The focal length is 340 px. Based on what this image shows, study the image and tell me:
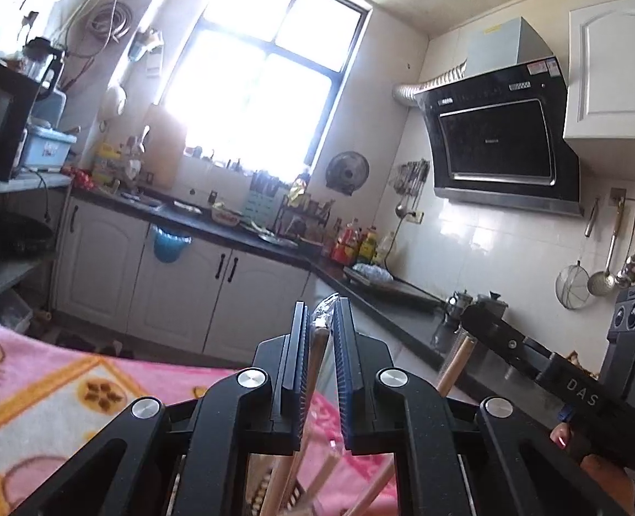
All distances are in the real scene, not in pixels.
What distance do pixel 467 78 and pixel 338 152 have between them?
3.672ft

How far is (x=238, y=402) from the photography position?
2.82 inches

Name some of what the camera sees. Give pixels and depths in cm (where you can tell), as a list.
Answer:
- range hood (499, 148): 124.7 cm
- pink bear-print cloth (41, 412)
- black counter (240, 234)

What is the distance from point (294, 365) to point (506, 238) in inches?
59.00

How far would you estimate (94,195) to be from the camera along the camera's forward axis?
4.201 ft

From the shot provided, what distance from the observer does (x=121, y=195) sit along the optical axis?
141.3 cm

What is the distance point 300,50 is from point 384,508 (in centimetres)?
251.8

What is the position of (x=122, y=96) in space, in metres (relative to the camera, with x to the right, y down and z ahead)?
(-1.074, -0.862, 1.482)

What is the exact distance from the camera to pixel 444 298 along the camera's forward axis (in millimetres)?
1586

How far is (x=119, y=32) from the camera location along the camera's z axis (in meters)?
1.25

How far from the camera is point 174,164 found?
1.86 meters

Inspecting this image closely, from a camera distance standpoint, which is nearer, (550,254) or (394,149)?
(550,254)

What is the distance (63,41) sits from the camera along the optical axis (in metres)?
1.04

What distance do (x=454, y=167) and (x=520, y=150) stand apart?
1.473 ft

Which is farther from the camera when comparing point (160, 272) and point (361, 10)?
point (361, 10)

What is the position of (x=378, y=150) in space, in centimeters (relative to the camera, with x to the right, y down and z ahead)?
(43.0, -75.2, 228.0)

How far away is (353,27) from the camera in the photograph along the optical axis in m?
2.19

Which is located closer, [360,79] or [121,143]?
[121,143]
